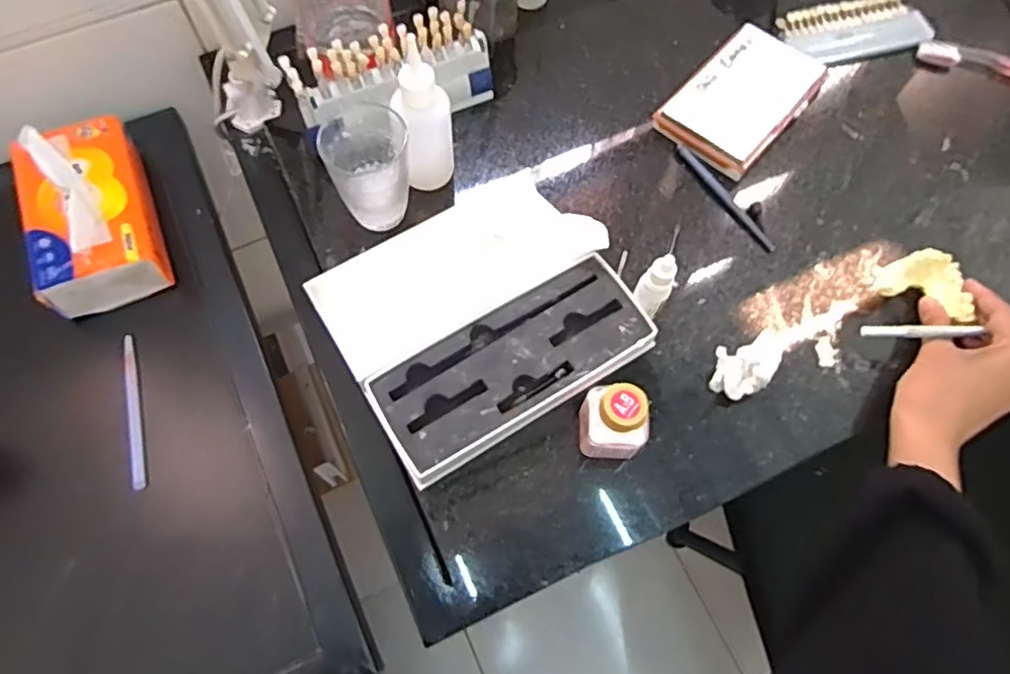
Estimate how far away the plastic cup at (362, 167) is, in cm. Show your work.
Endpoints: (369, 102), (369, 231)
Real span: about 10.6 cm
Span in pixels = 231 - 102 = 129 px
Focal length: about 640 px
Distance = focal length * real span / span in pixels = 640 * 10.6 / 129 = 52.6 cm
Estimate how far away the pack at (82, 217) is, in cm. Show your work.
Endpoints: (67, 125), (110, 311)
Real span: about 17.4 cm
Span in pixels = sqrt((110 - 67)^2 + (311 - 125)^2) = 191 px
Distance = focal length * real span / span in pixels = 640 * 17.4 / 191 = 58.3 cm
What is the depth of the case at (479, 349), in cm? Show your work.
Endpoints: (350, 374), (608, 230)
Real span: about 23.0 cm
Span in pixels = sqrt((608 - 350)^2 + (374 - 230)^2) = 295 px
Distance = focal length * real span / span in pixels = 640 * 23.0 / 295 = 49.9 cm
